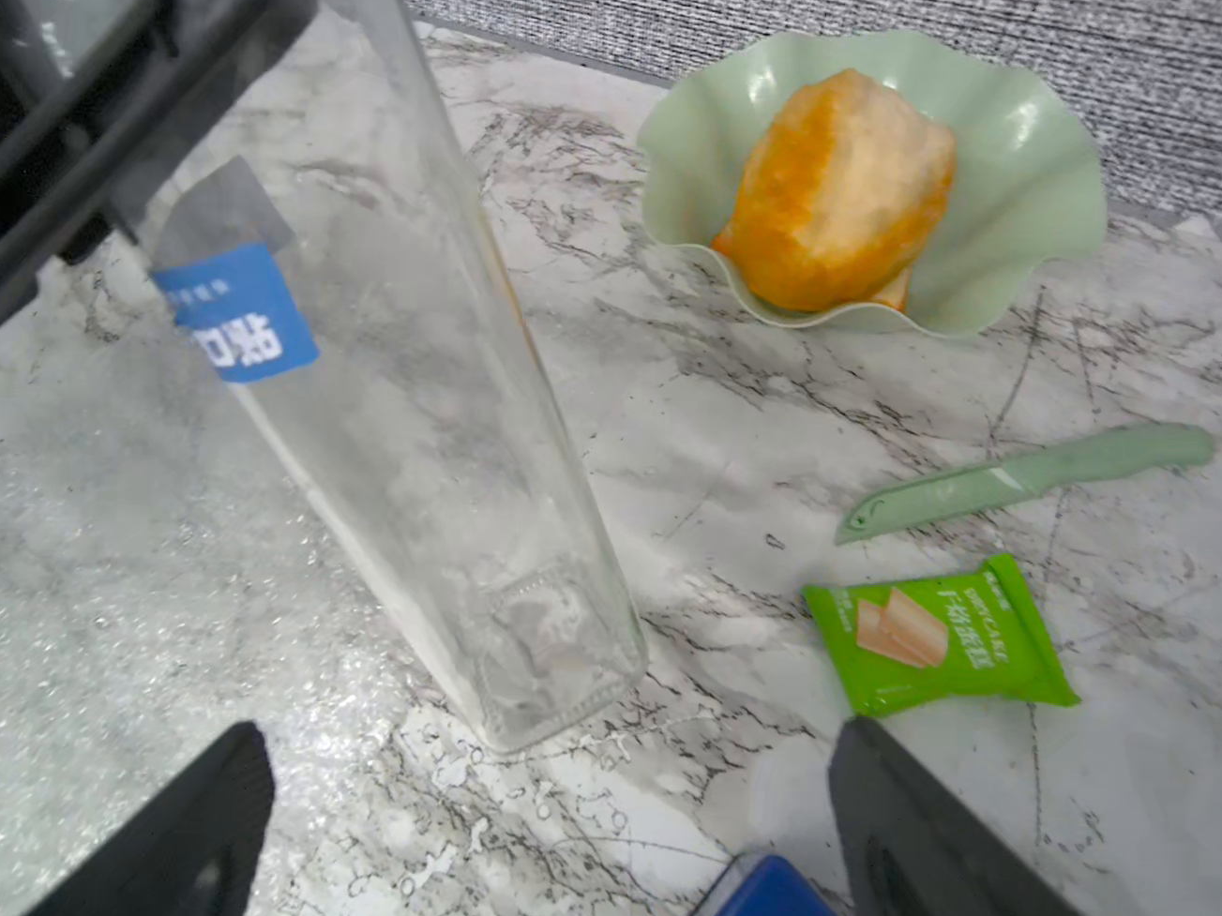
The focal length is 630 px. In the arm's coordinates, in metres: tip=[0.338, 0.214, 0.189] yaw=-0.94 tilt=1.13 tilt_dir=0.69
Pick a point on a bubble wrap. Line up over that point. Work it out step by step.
Bubble wrap: at (7, 593)
Going straight down, the gripper lands at: (606, 867)
Gap right in the image ≈ -0.312 m
Gap up in the image ≈ 0.113 m
Image right, in the arm's axes = (cos(yaw), sin(yaw)) = (cos(-0.94), sin(-0.94)) = (0.590, -0.808)
Image up, in the arm's axes = (-sin(yaw), cos(yaw)) = (0.808, 0.590)
Move = gap right × image right + gap up × image up = -0.312 × (0.590, -0.808) + 0.113 × (0.808, 0.590) = (-0.093, 0.319) m
Target = tip + move = (0.338, 0.214) + (-0.093, 0.319) = (0.245, 0.533) m
Length of the move = √((-0.093)² + 0.319²) = 0.332 m
Lined up before the move (within 0.02 m)? 0.332 ≥ 0.02, so no
